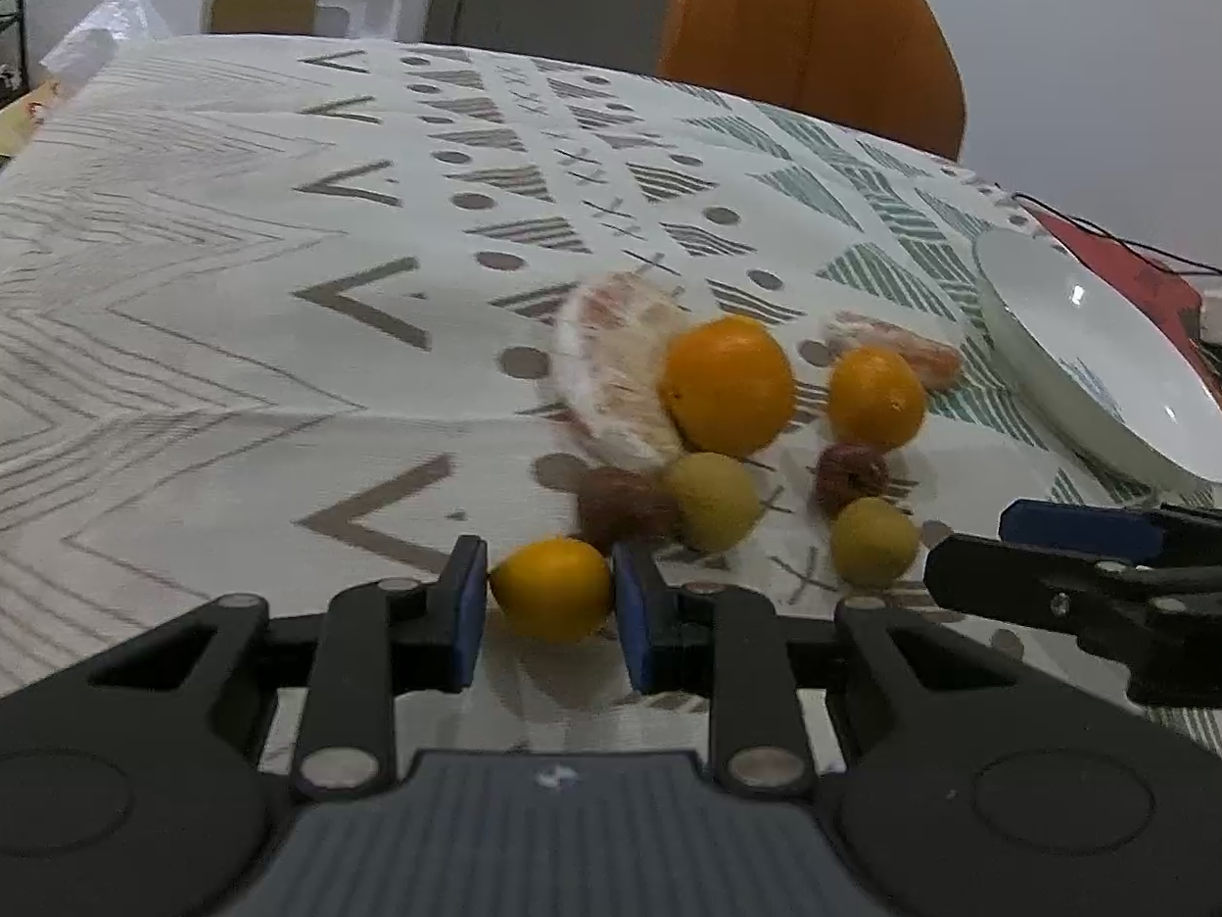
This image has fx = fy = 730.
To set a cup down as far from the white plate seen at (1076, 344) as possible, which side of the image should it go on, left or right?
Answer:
Left.
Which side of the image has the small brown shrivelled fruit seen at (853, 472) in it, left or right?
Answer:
Right.
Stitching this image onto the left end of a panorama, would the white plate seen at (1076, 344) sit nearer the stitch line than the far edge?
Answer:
Yes.
